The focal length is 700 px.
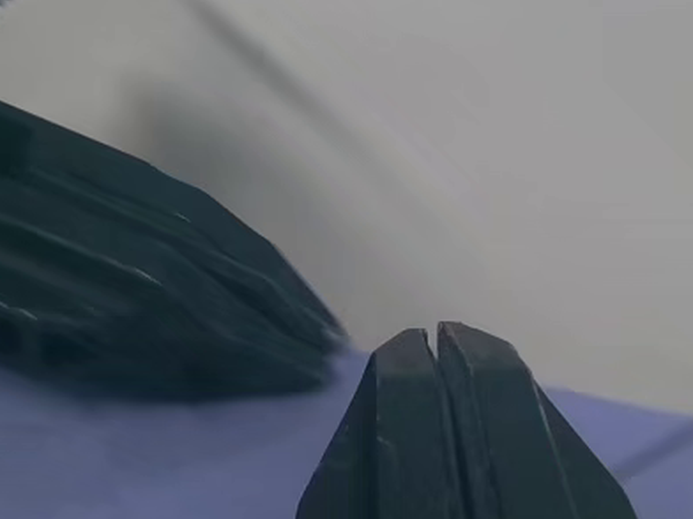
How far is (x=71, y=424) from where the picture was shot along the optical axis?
10.4 centimetres

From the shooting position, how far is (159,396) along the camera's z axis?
10.5 cm

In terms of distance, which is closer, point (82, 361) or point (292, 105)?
point (82, 361)

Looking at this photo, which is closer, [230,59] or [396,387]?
[396,387]

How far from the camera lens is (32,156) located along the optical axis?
0.095 meters

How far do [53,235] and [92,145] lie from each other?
15 millimetres

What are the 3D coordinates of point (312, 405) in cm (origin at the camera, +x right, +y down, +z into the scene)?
(-0.5, 2.2, 10.5)

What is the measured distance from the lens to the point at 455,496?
0.062 meters

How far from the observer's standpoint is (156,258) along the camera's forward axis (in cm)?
9.2

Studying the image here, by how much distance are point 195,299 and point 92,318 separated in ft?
0.046

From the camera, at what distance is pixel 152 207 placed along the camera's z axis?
0.096m

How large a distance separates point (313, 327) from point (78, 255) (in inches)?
1.36

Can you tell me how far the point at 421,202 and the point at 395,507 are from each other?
83 mm

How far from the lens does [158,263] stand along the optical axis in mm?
91

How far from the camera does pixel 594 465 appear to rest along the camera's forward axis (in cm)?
6.8

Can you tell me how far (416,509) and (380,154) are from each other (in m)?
0.096

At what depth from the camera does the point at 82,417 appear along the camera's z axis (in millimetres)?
105

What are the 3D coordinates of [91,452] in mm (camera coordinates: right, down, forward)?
(-37, 28, 102)

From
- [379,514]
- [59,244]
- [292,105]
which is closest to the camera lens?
[379,514]

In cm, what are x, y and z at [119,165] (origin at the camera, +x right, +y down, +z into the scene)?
(-3.1, -1.3, 9.8)

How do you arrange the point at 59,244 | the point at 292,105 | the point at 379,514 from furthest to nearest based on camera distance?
the point at 292,105 → the point at 59,244 → the point at 379,514
